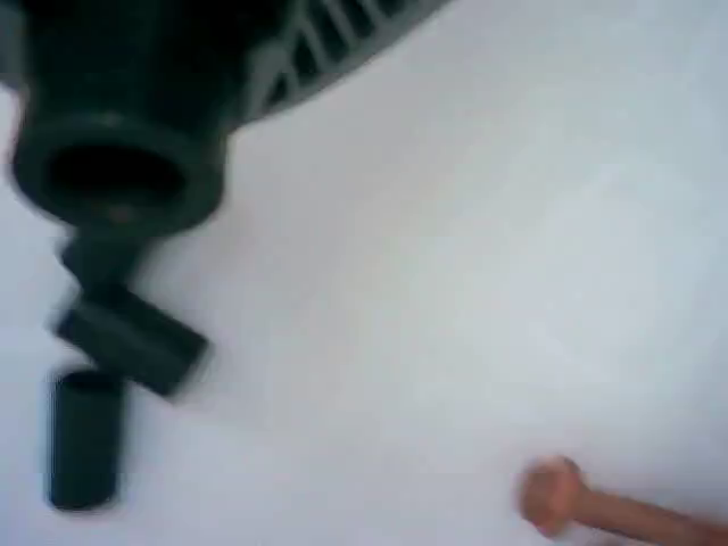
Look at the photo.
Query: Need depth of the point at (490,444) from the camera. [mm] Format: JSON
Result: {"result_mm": 254}
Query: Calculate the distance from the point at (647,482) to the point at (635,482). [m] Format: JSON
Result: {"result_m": 0.006}
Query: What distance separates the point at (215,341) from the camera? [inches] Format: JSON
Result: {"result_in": 10.6}
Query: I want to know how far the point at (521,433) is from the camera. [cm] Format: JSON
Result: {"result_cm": 25.6}
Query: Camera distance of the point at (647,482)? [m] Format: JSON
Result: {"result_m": 0.246}
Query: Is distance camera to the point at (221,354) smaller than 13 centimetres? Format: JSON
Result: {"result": false}
